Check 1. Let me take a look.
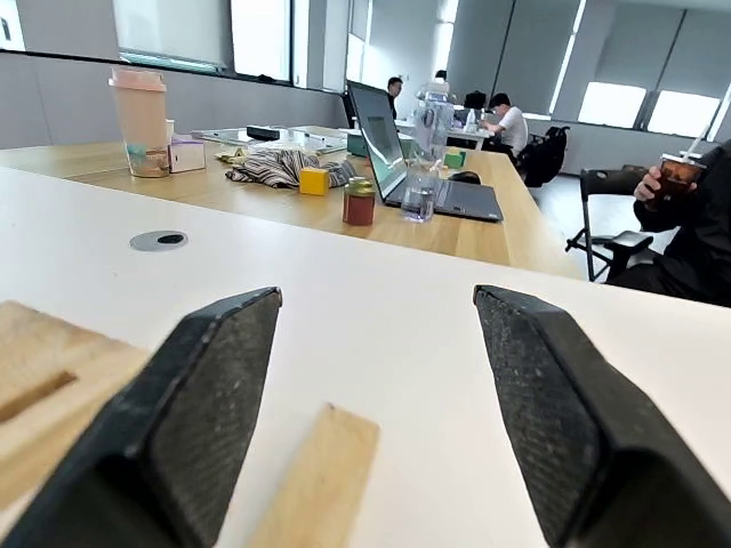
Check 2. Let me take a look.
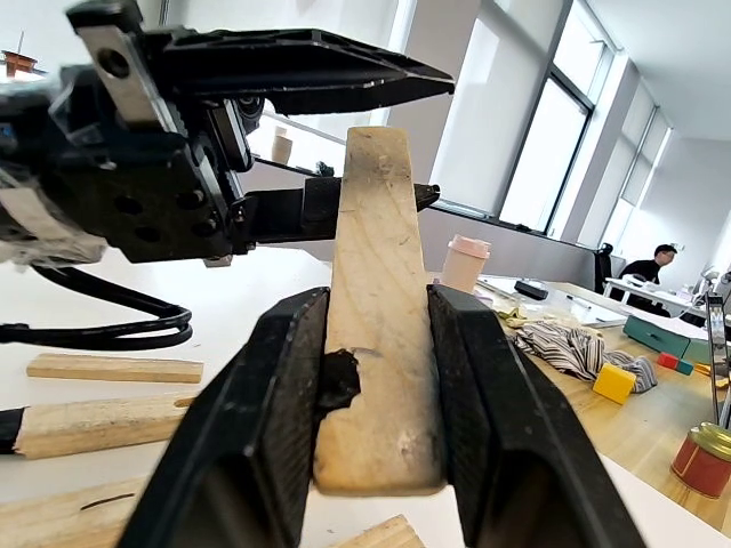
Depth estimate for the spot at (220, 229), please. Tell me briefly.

Roughly 137 millimeters.

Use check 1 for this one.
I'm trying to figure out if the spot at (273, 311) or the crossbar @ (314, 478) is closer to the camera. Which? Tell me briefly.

It's the spot at (273, 311).

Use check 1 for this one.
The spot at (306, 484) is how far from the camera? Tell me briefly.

About 143 millimeters.

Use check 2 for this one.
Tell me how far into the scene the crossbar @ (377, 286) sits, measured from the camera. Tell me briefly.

Around 101 millimeters.

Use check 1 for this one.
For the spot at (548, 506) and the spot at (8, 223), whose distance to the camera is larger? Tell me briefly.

Farther: the spot at (8, 223)

